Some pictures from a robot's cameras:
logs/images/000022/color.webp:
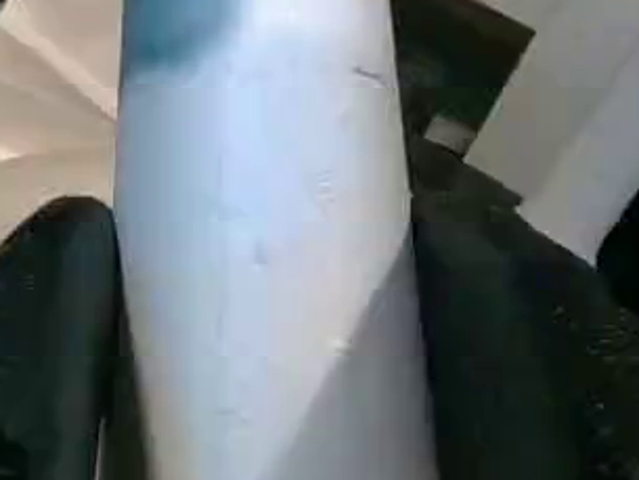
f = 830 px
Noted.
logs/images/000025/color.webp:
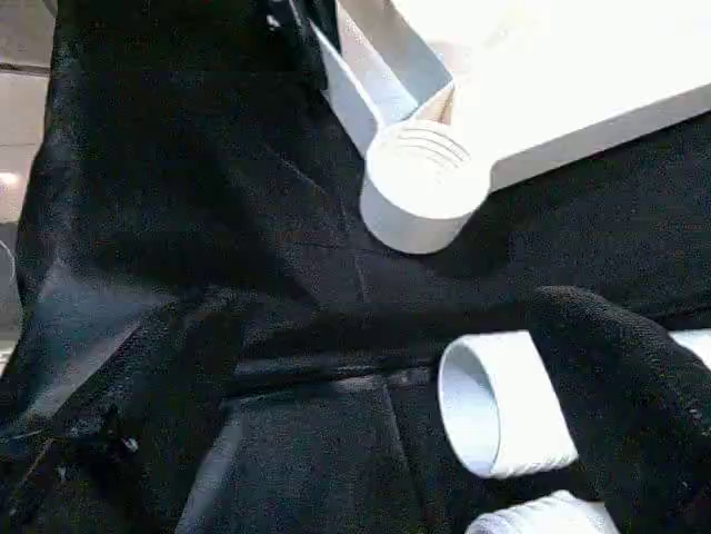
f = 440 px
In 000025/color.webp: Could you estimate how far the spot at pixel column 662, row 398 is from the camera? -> 68 mm
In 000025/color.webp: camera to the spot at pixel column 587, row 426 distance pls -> 85 mm
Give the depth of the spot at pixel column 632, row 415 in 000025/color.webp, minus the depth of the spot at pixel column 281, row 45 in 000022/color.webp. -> -28 mm
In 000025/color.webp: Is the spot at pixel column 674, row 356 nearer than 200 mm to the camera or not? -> yes
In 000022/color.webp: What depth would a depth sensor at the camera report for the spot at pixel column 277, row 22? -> 103 mm
